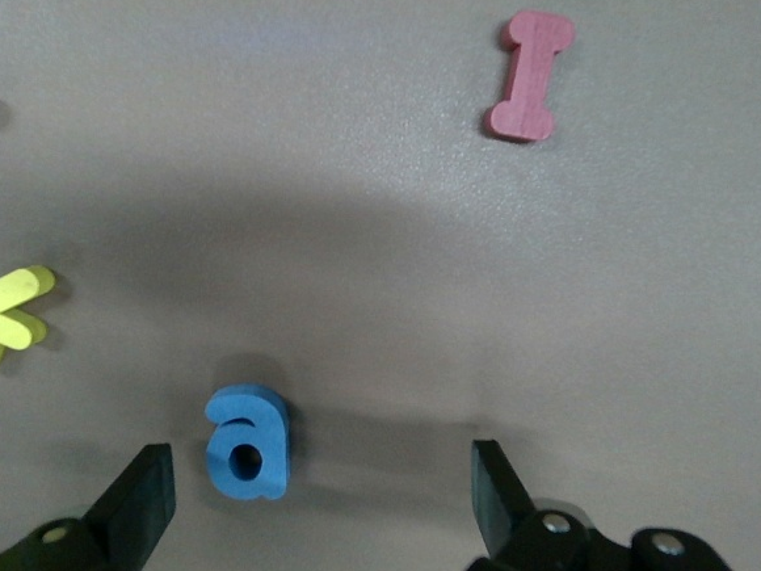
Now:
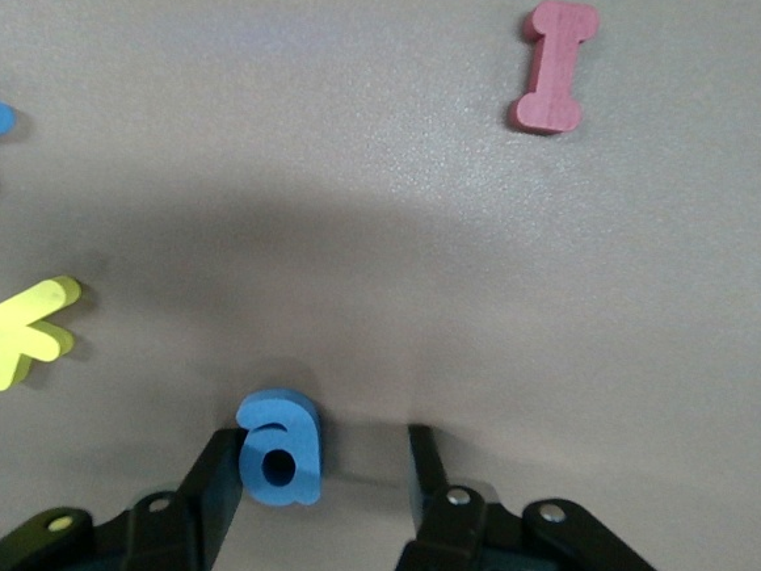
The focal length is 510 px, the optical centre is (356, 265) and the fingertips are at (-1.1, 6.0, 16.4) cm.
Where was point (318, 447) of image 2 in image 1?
[286, 442]
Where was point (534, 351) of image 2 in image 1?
[504, 355]
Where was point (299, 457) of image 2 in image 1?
[266, 452]
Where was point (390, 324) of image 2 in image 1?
[362, 323]
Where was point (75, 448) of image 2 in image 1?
[45, 436]
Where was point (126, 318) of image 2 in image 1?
[100, 309]
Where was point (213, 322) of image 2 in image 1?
[187, 315]
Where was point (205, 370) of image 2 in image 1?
[178, 362]
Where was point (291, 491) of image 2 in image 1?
[258, 485]
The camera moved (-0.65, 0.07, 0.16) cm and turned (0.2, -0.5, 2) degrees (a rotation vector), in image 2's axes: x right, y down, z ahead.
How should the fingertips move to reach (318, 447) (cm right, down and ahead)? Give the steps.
In image 1: (286, 442)
Lens distortion: small
Corrected for the turn = (286, 442) rotated by (-0.2, 0.5, -2) degrees = (297, 446)
Disparity in x = 297 − 318 = -21 px
Pixels from centre = 297 − 356 = -59 px
Depth = (focal length × move right − pixels from centre × move ahead) / disparity = (510 × (-0.65) − (-59) × 0.16) / (-21) = (-331.5 − (-9.44)) / (-21) = -322.06 / (-21) = 15.3 cm
Right of the camera = (x − centre x) × depth / focal length = (318 − 356) × 15.3 / 510 = -1.1 cm
Down from the camera = (y − centre y) × depth / focal length = (447 − 265) × 15.3 / 510 = 5.5 cm
From the fingertips = (right, down, depth) − fingertips = (-1.1, 5.5, 15.3) − (-1.1, 6.0, 16.4) = (0.0, -0.5, -1.1) cm
Between the fingers? yes
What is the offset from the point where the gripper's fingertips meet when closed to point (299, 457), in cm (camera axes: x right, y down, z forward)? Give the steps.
In image 1: (266, 452)
Lens distortion: small
Corrected for the turn = (266, 452) rotated by (-0.2, 0.5, -2) degrees = (277, 457)
Disparity in x = 277 − 299 = -22 px
Pixels from centre = 277 − 356 = -79 px
Depth = (focal length × move right − pixels from centre × move ahead) / disparity = (510 × (-0.65) − (-79) × 0.16) / (-22) = (-331.5 − (-12.64)) / (-22) = -318.86 / (-22) = 14.5 cm
Right of the camera = (x − centre x) × depth / focal length = (299 − 356) × 14.5 / 510 = -1.6 cm
Down from the camera = (y − centre y) × depth / focal length = (457 − 265) × 14.5 / 510 = 5.5 cm
From the fingertips = (right, down, depth) − fingertips = (-1.6, 5.5, 14.5) − (-1.1, 6.0, 16.4) = (-0.5, -0.5, -1.9) cm
Between the fingers? yes
